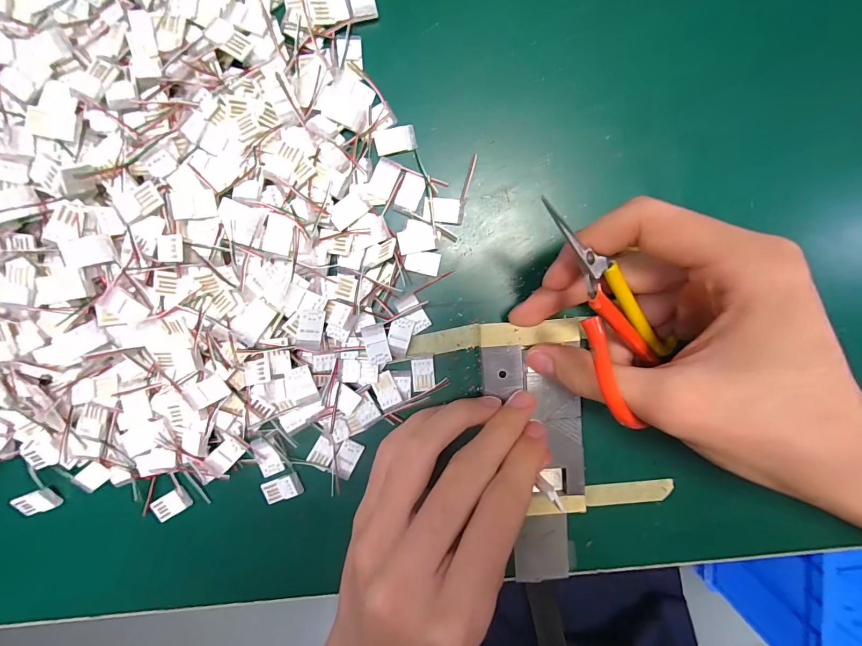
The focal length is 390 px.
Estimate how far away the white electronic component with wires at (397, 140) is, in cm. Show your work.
Opposite edges: (374, 144), (415, 136)
Physical size ≈ 2.0 cm
Apparent size = √((415 − 374)² + (144 − 136)²) = 42 px
Distance = focal length × physical size ÷ apparent size = 390 × 2.0 ÷ 42 = 18.6 cm
